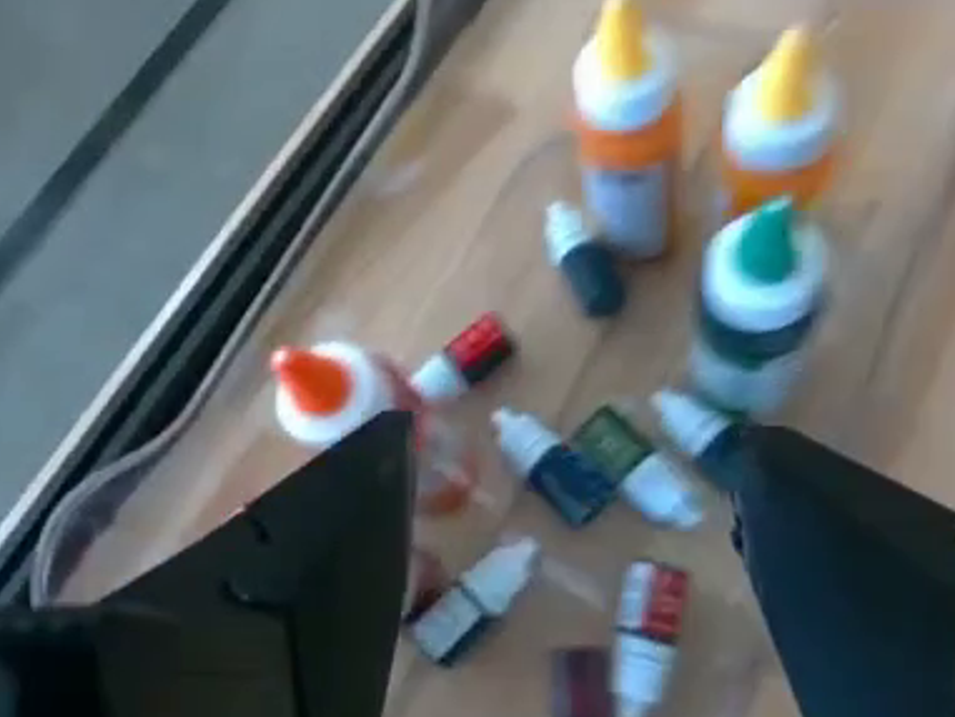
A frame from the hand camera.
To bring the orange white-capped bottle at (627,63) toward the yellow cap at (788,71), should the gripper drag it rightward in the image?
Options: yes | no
yes
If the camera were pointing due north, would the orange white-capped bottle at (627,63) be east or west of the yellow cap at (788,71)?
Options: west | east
west
